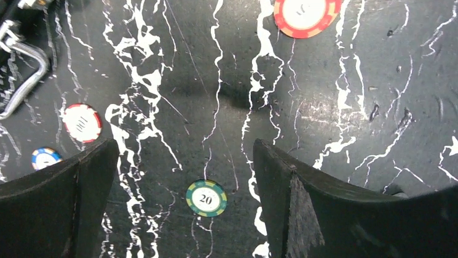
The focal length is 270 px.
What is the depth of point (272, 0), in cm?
19.0
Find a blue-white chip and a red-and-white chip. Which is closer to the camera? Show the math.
Blue-white chip: at (46, 156), depth ≈ 28.9 cm
Red-and-white chip: at (80, 117), depth ≈ 26.1 cm
Comparison: 26.1 < 28.9
Closer to the camera: red-and-white chip
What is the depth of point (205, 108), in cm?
22.9
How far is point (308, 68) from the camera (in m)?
0.199
